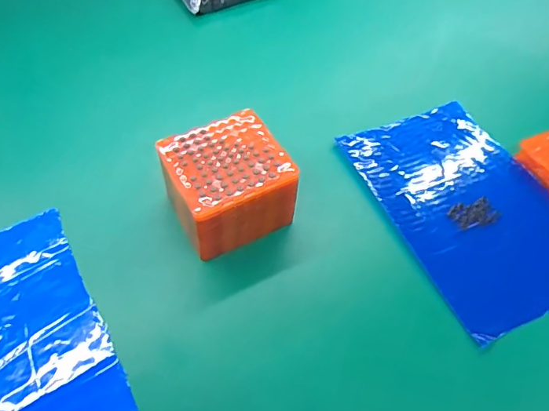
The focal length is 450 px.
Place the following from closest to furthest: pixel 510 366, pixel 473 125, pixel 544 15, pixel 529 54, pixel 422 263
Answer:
pixel 510 366 < pixel 422 263 < pixel 473 125 < pixel 529 54 < pixel 544 15

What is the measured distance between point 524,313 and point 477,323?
39 mm

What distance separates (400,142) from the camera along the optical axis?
0.452m

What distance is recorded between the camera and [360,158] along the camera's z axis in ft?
1.444

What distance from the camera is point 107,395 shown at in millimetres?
303

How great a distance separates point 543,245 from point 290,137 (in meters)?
0.246

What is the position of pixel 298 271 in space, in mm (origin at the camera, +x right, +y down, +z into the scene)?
(19, 54, 369)

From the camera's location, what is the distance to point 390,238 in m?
0.385

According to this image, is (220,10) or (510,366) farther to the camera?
(220,10)

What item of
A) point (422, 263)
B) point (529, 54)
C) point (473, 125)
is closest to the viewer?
point (422, 263)

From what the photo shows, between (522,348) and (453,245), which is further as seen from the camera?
(453,245)

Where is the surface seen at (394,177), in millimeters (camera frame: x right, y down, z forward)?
(111, -26, 424)

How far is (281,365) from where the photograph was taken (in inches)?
12.80

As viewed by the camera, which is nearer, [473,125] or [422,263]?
[422,263]

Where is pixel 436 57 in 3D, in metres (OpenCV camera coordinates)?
(0.191, -0.176, 0.542)

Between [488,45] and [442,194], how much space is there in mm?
253

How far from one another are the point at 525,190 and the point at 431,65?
0.652ft

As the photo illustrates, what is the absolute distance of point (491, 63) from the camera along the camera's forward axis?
20.89 inches

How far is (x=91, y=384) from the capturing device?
30.5 centimetres

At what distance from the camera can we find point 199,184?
333mm

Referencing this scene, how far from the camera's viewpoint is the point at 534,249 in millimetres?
383

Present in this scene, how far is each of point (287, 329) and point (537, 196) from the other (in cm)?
25.7

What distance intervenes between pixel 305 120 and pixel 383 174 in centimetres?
11.5
